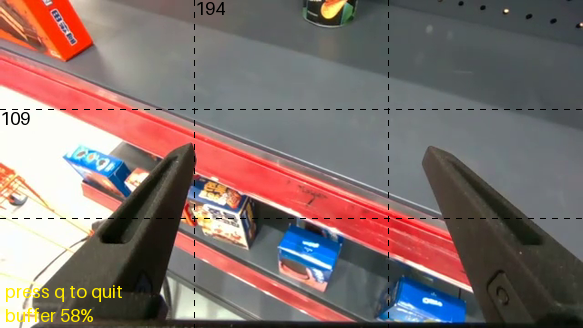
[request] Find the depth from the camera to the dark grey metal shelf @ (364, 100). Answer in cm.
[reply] 29.2 centimetres
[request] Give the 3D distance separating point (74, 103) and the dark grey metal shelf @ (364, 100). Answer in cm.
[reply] 29.3 centimetres
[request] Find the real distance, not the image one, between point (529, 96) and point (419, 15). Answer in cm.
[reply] 16.9 centimetres
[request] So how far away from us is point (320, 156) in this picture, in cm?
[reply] 25.0 centimetres
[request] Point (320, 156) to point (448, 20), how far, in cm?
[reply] 28.1 centimetres
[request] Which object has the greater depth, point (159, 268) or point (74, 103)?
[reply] point (74, 103)
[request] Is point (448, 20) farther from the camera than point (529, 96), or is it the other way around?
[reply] point (448, 20)
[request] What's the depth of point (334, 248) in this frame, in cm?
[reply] 48.9 centimetres
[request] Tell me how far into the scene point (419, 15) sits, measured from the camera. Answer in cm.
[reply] 38.5 centimetres
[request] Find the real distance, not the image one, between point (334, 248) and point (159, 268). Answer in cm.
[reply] 43.1 centimetres
